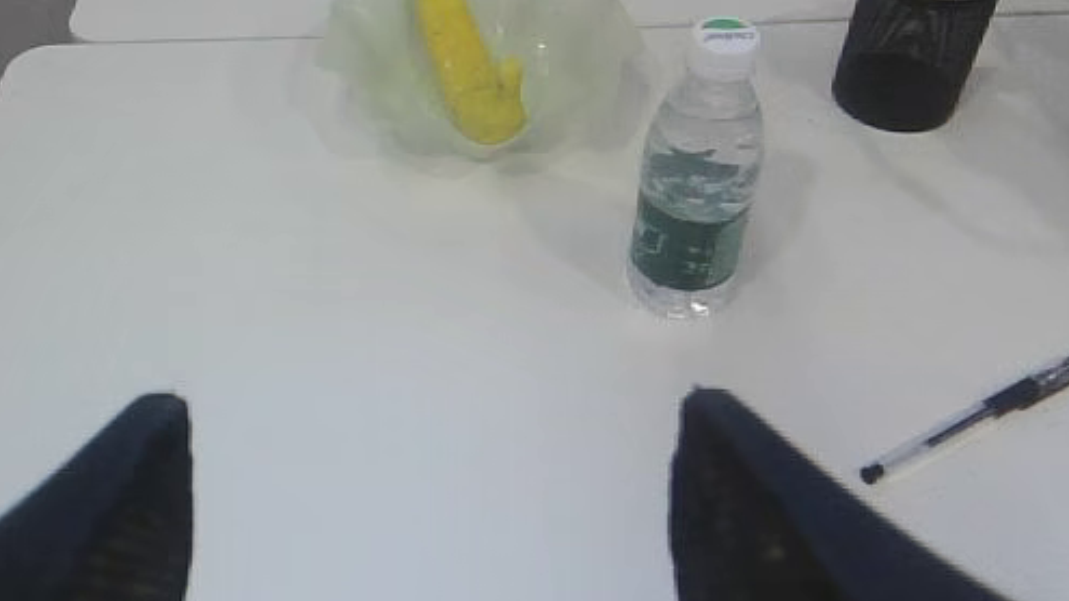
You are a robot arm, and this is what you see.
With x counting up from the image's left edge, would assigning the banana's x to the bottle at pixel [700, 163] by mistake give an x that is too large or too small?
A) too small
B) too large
A
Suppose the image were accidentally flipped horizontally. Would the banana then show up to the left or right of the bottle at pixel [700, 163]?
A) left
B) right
B
